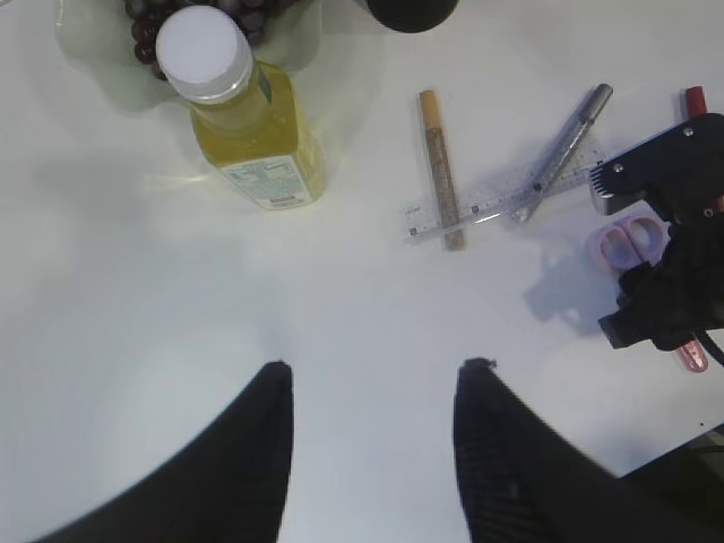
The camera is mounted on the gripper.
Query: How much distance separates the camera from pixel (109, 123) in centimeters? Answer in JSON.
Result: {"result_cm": 46.4}
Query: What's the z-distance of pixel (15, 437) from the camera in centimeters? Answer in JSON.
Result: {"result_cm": 43.1}
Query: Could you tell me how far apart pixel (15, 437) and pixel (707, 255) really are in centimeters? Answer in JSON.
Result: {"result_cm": 48.4}
